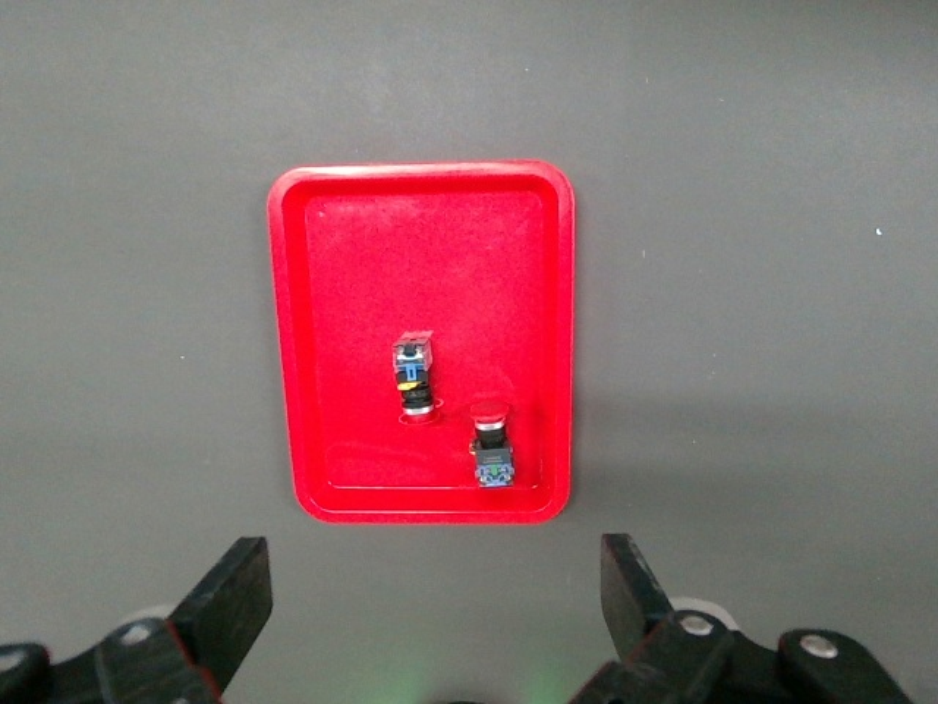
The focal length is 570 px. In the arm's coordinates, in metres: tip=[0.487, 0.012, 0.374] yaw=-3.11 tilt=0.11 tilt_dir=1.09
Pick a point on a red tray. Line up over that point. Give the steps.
Red tray: at (427, 250)
Where the gripper would land: (485, 349)
Offset right in the image ≈ -0.051 m
Offset up in the image ≈ 0.094 m
Image right, in the arm's axes = (cos(yaw), sin(yaw)) = (cos(-3.11), sin(-3.11)) = (-1.000, -0.032)
Image up, in the arm's axes = (-sin(yaw), cos(yaw)) = (0.032, -1.000)
Move = offset right · image right + offset up · image up = -0.051 · (-1.000, -0.032) + 0.094 · (0.032, -1.000) = (0.054, -0.092) m
Target = tip + move = (0.487, 0.012) + (0.054, -0.092) = (0.541, -0.080) m
Distance to move = √(0.054² + (-0.092)²) = 0.107 m
Lined up to begin with (within 0.02 m)? 0.107 ≥ 0.02, so no
